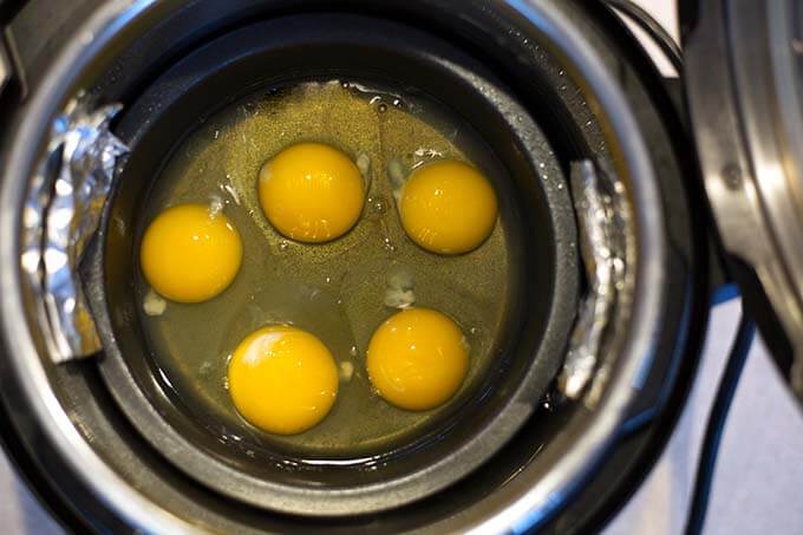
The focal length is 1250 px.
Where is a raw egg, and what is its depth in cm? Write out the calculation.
Pixel: (282, 379)
Endpoints: (235, 350), (330, 409)
Size in the image = √((330 − 235)² + (409 − 350)²) = 112 px
Physical size ≈ 4.2 cm
Depth = focal length × physical size ÷ size in the image = 1250 × 4.2 ÷ 112 = 46.9 cm
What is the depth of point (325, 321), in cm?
49.1
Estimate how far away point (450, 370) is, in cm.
47.5
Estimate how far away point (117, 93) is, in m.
0.441
